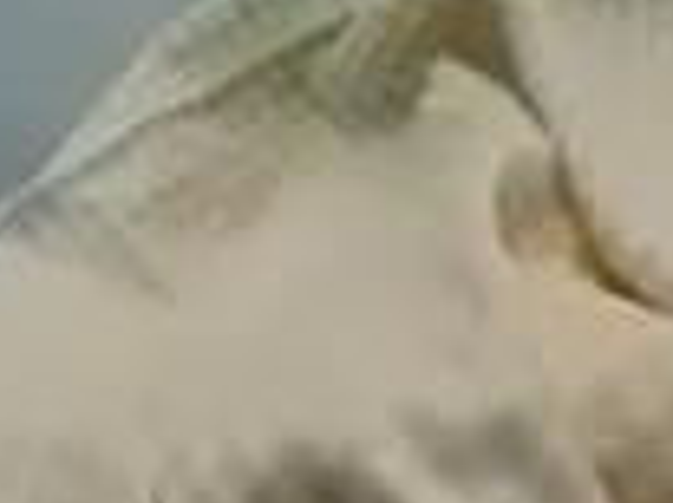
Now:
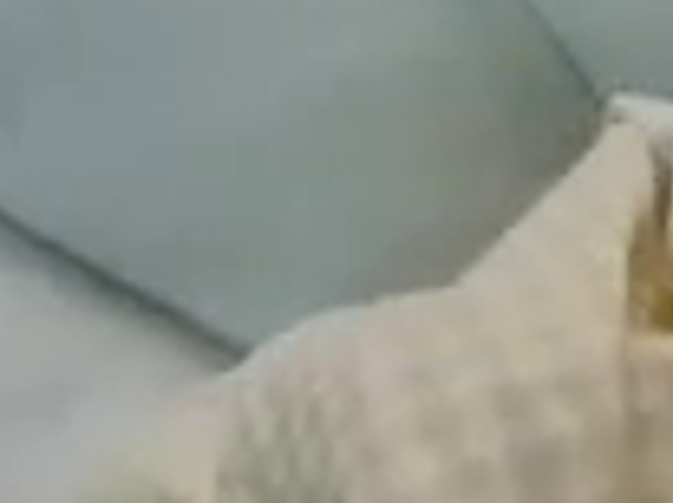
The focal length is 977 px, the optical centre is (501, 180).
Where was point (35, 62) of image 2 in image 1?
out of view
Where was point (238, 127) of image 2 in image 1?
[70, 12]
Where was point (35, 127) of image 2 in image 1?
out of view
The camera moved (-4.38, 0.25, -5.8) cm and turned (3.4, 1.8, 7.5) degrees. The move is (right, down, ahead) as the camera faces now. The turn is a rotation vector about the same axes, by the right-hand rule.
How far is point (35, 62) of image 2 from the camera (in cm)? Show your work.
Same point in image 1: out of view, so can't triangulate
Estimated depth: about 30.7 cm
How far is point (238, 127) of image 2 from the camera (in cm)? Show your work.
Same point in image 1: (70, 12)
Lens distortion: too large to triangulate
Estimated depth: about 30.5 cm
